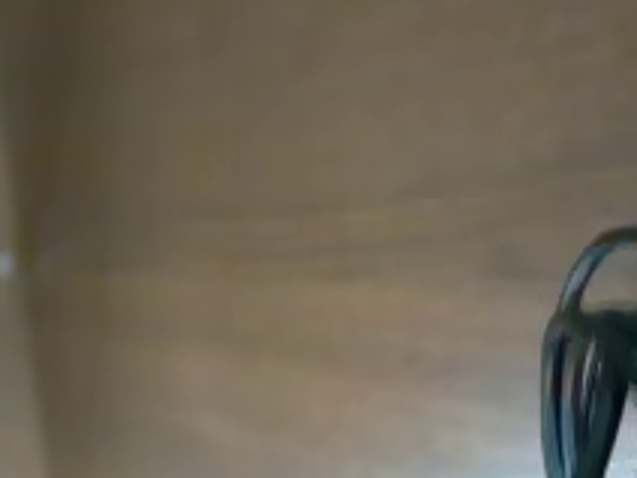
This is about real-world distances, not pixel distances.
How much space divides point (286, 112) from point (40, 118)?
38.8cm

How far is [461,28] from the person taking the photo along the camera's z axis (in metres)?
0.402

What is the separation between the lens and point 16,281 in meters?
0.938

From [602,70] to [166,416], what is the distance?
1.488ft

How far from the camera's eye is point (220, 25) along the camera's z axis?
0.575m

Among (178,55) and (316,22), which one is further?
(178,55)

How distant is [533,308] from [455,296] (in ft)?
0.156

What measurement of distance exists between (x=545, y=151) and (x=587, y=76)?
3.4 centimetres

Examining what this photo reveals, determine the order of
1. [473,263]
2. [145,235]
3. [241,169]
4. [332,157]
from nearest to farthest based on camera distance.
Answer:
[473,263]
[332,157]
[241,169]
[145,235]

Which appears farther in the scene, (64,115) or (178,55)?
(64,115)

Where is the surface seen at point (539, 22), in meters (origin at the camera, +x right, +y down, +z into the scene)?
(0.083, -0.080, 0.366)

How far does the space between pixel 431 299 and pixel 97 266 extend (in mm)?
410

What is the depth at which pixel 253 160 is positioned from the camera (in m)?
0.559

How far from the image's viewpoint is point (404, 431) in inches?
18.12

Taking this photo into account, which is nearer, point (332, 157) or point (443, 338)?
point (443, 338)

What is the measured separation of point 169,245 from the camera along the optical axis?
2.183 ft

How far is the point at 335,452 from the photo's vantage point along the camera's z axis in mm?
516

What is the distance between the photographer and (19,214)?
92.6 cm

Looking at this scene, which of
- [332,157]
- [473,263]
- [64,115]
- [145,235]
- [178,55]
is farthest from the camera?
[64,115]

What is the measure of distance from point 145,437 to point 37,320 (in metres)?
0.233

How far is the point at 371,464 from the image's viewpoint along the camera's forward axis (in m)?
0.486

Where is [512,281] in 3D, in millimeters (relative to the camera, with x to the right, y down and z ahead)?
(78, 17, 388)

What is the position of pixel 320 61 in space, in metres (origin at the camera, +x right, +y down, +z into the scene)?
(0.003, -0.085, 0.494)
